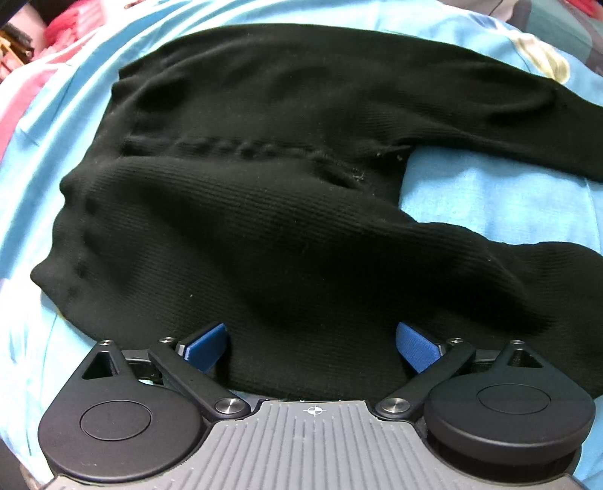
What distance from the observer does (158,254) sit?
0.487 feet

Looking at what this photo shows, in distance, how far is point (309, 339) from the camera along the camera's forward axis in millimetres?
138

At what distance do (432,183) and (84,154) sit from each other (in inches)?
11.62

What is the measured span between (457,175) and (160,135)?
21.5cm

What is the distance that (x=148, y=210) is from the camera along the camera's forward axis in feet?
0.492

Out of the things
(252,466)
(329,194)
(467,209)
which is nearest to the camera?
(252,466)

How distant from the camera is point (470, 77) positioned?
179 millimetres

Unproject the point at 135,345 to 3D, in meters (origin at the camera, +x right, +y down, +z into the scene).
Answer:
(-0.104, 0.054, 0.138)

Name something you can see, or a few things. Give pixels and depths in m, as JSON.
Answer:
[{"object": "light blue bedsheet", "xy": [490, 188], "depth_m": 0.169}]

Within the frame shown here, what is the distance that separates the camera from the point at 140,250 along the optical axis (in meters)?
0.150

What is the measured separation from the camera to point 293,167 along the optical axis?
0.155 metres

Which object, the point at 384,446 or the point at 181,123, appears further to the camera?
the point at 181,123

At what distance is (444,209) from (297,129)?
10.7 cm

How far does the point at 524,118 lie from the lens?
17.1cm

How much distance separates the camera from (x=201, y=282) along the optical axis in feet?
0.476

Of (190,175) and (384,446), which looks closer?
(384,446)

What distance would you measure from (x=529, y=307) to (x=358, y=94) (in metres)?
0.177

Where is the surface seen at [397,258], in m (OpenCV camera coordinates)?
(0.040, 0.001, 0.128)
